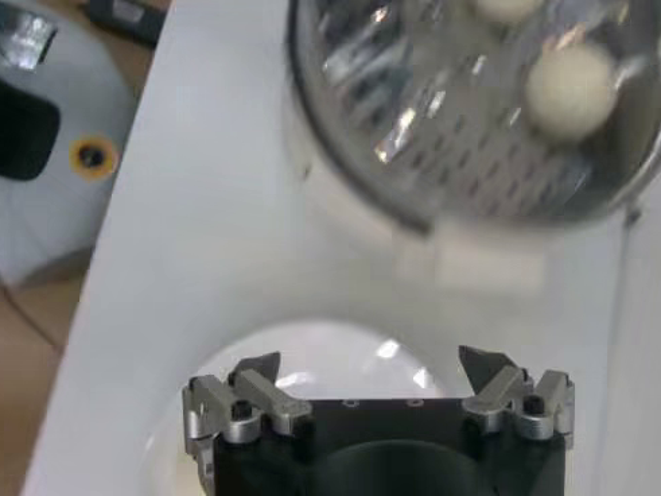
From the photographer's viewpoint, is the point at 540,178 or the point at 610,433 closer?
the point at 540,178

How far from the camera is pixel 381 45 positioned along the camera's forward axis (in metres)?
0.344

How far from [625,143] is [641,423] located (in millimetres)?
361

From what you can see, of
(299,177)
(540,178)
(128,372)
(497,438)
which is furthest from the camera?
(299,177)

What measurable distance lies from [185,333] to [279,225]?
0.139 metres

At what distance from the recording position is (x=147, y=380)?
0.418 metres

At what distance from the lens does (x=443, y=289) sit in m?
0.484

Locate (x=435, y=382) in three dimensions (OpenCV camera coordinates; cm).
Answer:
(11.0, 14.0, 45.5)

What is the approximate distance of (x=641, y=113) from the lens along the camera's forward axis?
0.328 meters

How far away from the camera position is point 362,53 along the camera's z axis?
339mm

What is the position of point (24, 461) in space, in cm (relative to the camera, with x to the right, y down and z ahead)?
(-69.0, 48.2, 101.8)

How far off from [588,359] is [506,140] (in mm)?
308

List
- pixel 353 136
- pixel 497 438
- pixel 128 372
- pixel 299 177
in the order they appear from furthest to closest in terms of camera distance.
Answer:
pixel 299 177, pixel 128 372, pixel 353 136, pixel 497 438

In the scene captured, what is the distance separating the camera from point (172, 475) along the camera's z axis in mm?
399

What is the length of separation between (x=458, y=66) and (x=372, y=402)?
297 millimetres

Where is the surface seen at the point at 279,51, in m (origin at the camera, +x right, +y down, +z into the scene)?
(-0.055, -0.212, 0.486)

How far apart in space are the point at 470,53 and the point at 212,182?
269mm

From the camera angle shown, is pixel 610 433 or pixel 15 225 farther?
pixel 15 225

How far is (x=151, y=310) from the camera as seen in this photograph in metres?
0.427

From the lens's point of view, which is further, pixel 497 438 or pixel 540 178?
pixel 540 178

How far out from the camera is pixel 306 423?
0.489 ft

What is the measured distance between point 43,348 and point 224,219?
2.847 feet

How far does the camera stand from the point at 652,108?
320 mm
